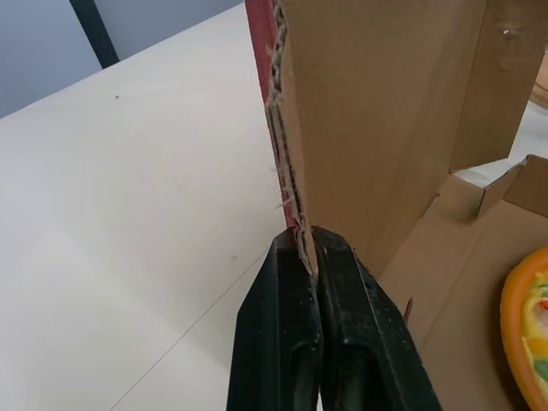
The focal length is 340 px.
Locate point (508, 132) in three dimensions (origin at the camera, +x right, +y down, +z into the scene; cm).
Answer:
(18.6, -5.9, 26.6)

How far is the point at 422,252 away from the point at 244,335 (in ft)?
0.74

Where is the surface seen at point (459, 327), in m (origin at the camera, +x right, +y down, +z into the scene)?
(0.122, 0.081, 0.222)

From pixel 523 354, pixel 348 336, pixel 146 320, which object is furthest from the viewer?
pixel 146 320

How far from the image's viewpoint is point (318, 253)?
7.3cm

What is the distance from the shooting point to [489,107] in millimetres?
257

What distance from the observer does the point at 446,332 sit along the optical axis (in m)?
0.22

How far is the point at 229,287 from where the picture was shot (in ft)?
0.90

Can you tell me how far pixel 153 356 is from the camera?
243mm

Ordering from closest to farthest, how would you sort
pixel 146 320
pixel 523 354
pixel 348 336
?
pixel 348 336 < pixel 523 354 < pixel 146 320

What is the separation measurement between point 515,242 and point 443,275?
0.07 metres

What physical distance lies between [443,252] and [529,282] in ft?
0.18

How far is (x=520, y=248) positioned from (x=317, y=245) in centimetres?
25.1

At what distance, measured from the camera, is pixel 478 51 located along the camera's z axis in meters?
0.23

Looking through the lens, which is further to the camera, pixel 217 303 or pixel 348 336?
pixel 217 303

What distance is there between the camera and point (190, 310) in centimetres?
26.4

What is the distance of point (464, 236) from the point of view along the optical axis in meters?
0.26

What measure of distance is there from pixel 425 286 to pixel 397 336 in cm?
20.0

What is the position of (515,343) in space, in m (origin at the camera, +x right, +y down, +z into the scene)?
(0.141, 0.081, 0.195)

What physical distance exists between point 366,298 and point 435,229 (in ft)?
0.74

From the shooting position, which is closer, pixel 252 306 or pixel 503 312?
pixel 252 306

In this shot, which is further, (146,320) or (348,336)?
(146,320)

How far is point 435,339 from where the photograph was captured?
218 millimetres
